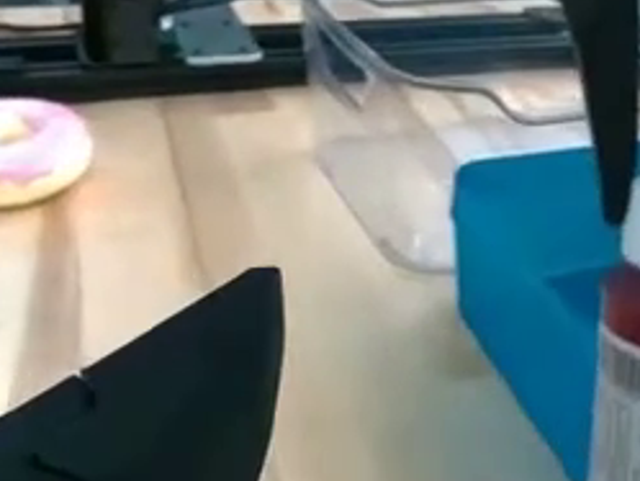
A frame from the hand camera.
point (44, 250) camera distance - 42.2 centimetres
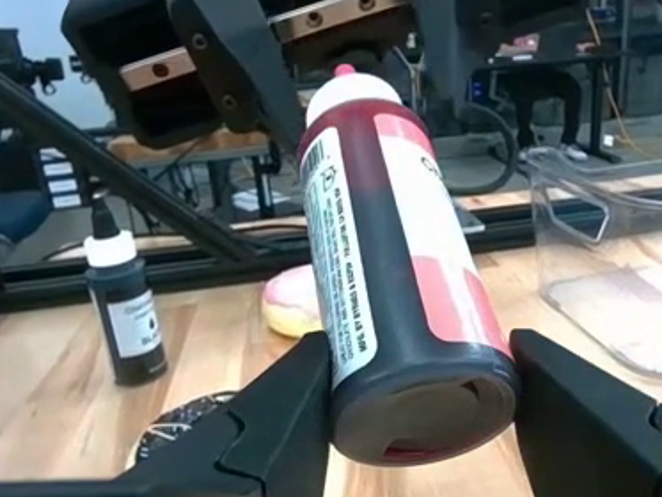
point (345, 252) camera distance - 10.6 centimetres
